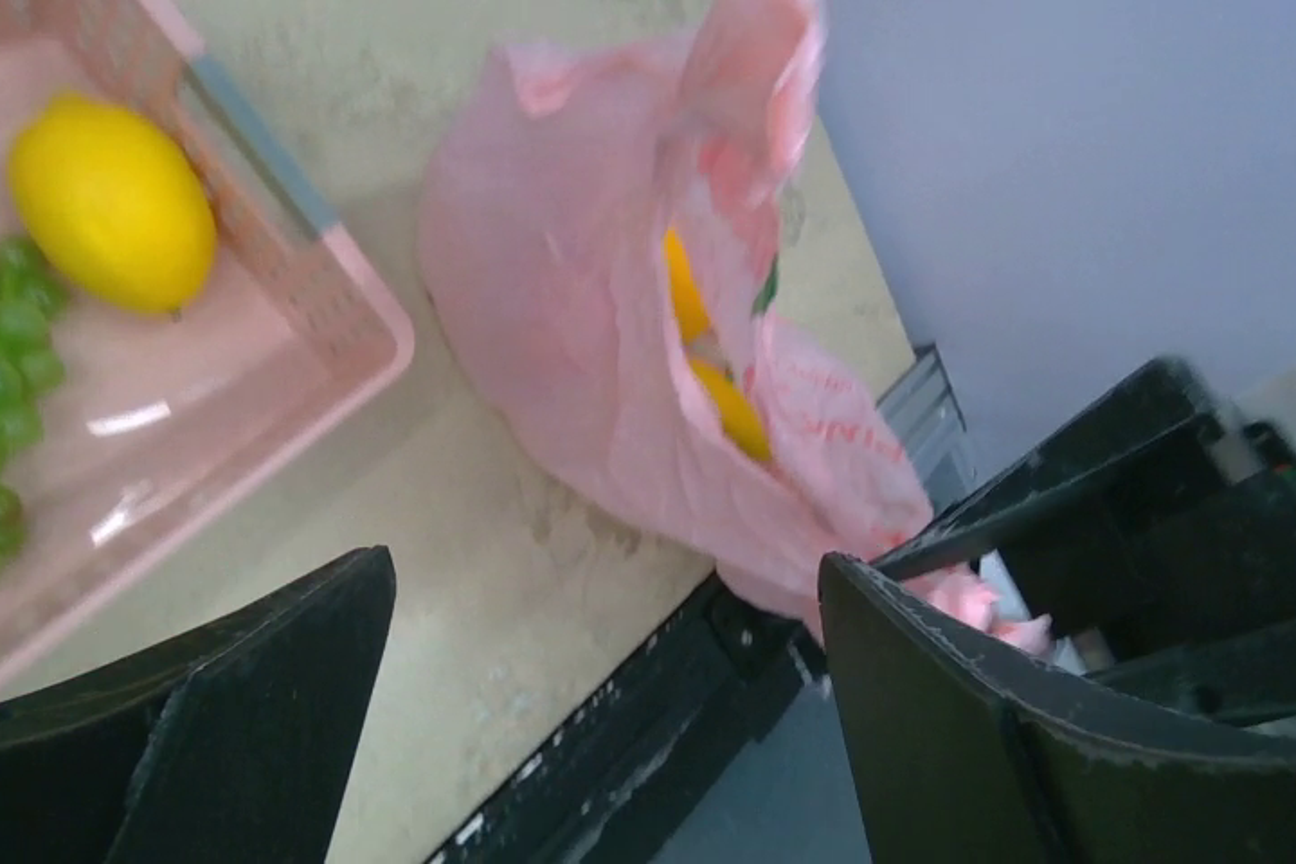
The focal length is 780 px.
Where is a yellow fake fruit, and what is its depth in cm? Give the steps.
Location: (108, 197)
Edge pixels: (56, 269), (175, 143)
Size in the image = √((175 - 56)² + (269 - 143)²) = 173 px
Physical size ≈ 6.8 cm
Depth = focal length · physical size / size in the image = 780 · 6.8 / 173 = 30.7 cm
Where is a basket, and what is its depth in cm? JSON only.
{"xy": [195, 400], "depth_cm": 35.6}
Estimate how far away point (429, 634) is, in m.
0.42
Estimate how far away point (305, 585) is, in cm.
11.9
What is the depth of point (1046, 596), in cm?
24.9
